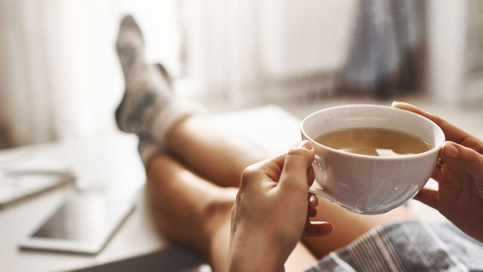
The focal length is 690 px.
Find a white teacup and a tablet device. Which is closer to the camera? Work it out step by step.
White teacup: at (366, 169), depth ≈ 60.3 cm
Tablet device: at (79, 225), depth ≈ 96.9 cm
Comparison: 60.3 < 96.9
Answer: white teacup
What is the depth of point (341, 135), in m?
0.665
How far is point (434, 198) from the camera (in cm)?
76.1
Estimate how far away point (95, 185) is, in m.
1.093
